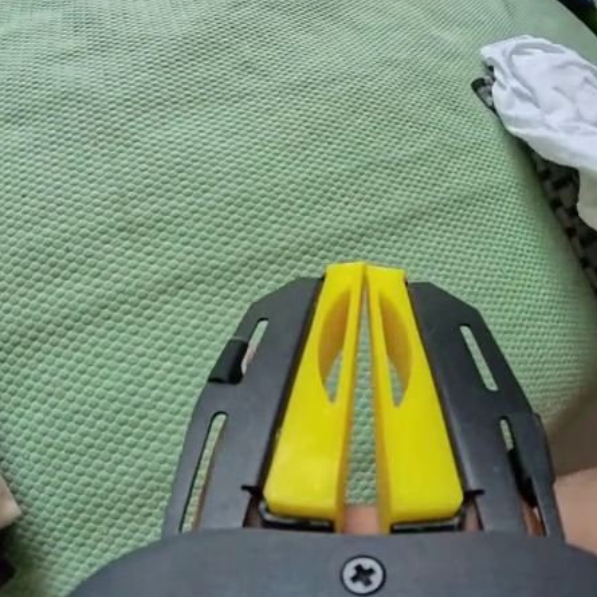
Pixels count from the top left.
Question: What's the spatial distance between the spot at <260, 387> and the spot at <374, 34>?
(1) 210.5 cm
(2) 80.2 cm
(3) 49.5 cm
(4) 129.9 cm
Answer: (3) 49.5 cm

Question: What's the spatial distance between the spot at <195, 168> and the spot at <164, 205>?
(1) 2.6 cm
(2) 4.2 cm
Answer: (2) 4.2 cm

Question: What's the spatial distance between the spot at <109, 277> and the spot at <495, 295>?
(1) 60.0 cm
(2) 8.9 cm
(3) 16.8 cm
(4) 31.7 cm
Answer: (4) 31.7 cm

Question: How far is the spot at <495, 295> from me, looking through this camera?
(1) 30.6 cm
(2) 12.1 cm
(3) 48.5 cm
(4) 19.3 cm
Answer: (1) 30.6 cm

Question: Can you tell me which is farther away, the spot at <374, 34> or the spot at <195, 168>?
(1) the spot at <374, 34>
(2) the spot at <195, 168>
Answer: (1) the spot at <374, 34>

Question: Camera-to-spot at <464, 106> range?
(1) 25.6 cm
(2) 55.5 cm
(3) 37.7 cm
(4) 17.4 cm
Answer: (3) 37.7 cm

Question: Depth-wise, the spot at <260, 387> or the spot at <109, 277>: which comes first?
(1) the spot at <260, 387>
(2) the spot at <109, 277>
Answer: (1) the spot at <260, 387>

